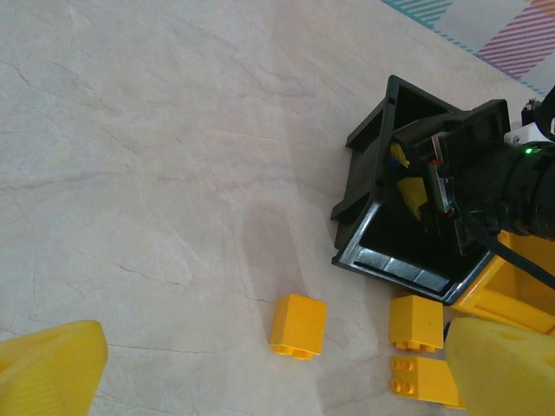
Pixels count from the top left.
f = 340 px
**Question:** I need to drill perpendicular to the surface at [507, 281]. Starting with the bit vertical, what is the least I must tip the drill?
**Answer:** ~3°

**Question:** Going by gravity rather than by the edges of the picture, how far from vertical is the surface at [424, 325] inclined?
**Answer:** ~89°

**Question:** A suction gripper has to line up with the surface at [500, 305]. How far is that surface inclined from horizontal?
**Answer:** ~41°

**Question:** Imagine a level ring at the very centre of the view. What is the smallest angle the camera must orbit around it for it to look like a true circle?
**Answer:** ~29°

